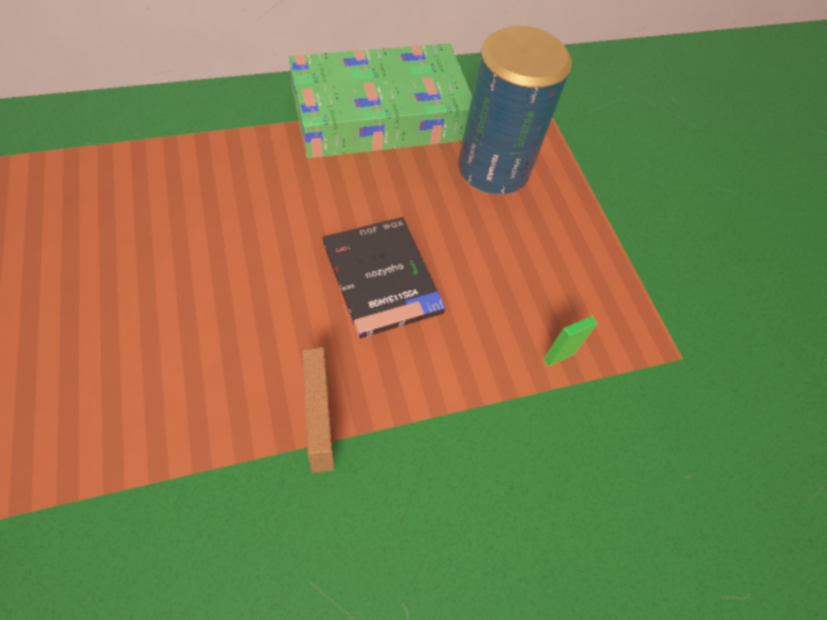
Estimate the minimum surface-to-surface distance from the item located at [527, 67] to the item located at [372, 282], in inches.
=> 2.9 inches
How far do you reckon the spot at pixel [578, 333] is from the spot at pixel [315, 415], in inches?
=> 7.1 inches
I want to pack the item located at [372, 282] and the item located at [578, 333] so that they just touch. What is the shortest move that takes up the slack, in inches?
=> 3.2 inches
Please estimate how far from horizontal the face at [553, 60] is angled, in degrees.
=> 0°
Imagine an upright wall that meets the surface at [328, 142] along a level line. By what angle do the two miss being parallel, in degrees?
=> 0°
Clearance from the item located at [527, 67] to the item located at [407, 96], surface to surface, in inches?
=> 0.3 inches
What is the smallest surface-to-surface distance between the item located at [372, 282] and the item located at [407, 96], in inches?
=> 3.3 inches
